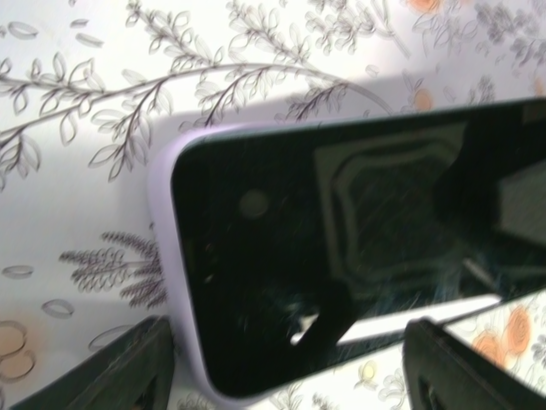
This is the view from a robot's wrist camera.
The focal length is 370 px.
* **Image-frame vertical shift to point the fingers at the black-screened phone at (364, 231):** up
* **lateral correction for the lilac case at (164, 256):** left
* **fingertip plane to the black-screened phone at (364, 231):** 2.1 cm
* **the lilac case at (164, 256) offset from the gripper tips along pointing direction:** 0.7 cm
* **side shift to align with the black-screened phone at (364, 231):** 2.1 cm to the right
